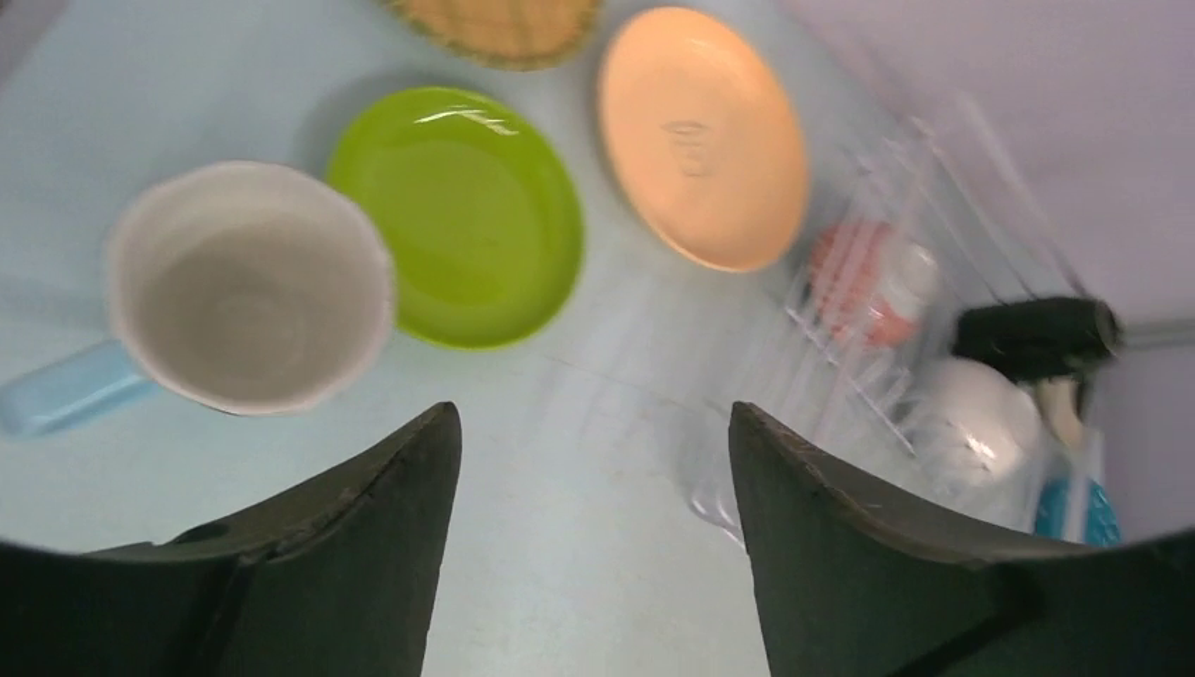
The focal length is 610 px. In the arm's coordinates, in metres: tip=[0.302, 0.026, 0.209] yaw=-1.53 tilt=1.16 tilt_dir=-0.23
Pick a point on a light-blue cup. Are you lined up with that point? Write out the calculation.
Light-blue cup: pixel (251, 289)
Going straight down, the gripper lands at: (394, 440)
Error right in the picture: about -0.073 m
Error up in the picture: about 0.070 m
Picture right, in the arm's axes = (cos(yaw), sin(yaw)) = (cos(-1.53), sin(-1.53)) = (0.041, -0.999)
Picture up, in the arm's axes = (-sin(yaw), cos(yaw)) = (0.999, 0.041)
Move = error right * picture right + error up * picture up = -0.073 * (0.041, -0.999) + 0.070 * (0.999, 0.041) = (0.067, 0.076) m
Goal = tip + move = (0.302, 0.026) + (0.067, 0.076) = (0.369, 0.102) m
Length of the move = sqrt(0.067^2 + 0.076^2) = 0.101 m
Lined up (within 0.02 m)? 0.101 >= 0.02, so no
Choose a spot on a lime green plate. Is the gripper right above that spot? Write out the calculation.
Lime green plate: pixel (450, 169)
Going straight down, the gripper lands at: (394, 440)
Error right in the picture: about 0.019 m
Error up in the picture: about 0.154 m
Picture right, in the arm's axes = (cos(yaw), sin(yaw)) = (cos(-1.53), sin(-1.53)) = (0.041, -0.999)
Picture up, in the arm's axes = (-sin(yaw), cos(yaw)) = (0.999, 0.041)
Move = error right * picture right + error up * picture up = 0.019 * (0.041, -0.999) + 0.154 * (0.999, 0.041) = (0.155, -0.013) m
Goal = tip + move = (0.302, 0.026) + (0.155, -0.013) = (0.457, 0.013) m
Length of the move = sqrt(0.155^2 + (-0.013)^2) = 0.156 m
Lined up (within 0.02 m)? 0.156 >= 0.02, so no
